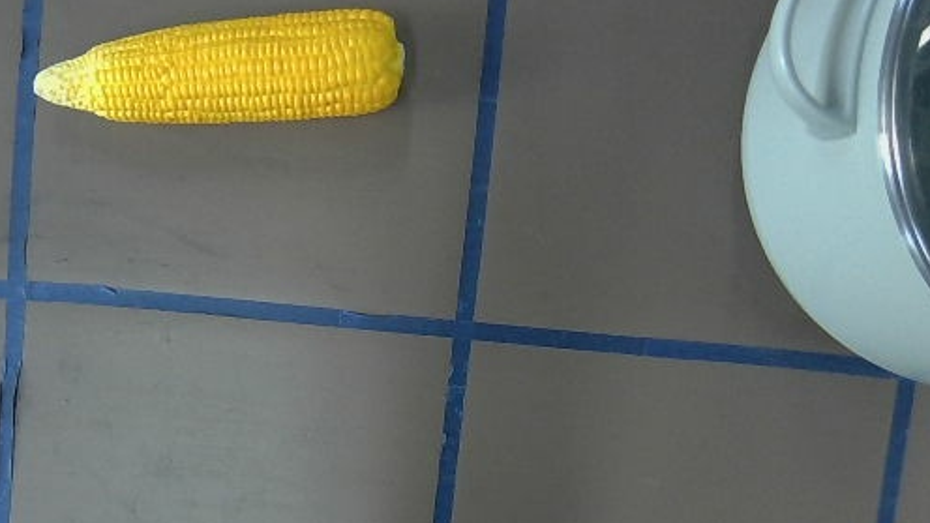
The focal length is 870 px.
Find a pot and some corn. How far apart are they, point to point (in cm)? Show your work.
Pot: pixel (839, 132), depth ≈ 33.4 cm
Corn: pixel (306, 66), depth ≈ 40.7 cm
Gap in the image plane ≈ 21.4 cm
Depth gap = 40.7 - 33.4 = 7.3 cm
Distance = sqrt(gap in the image plane^2 + depth gap^2) = sqrt(21.4^2 + 7.3^2) = 22.6 cm
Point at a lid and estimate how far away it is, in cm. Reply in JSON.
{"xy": [910, 66], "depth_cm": 31.7}
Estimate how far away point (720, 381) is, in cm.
46.1
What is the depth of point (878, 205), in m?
0.329
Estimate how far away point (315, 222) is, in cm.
45.7
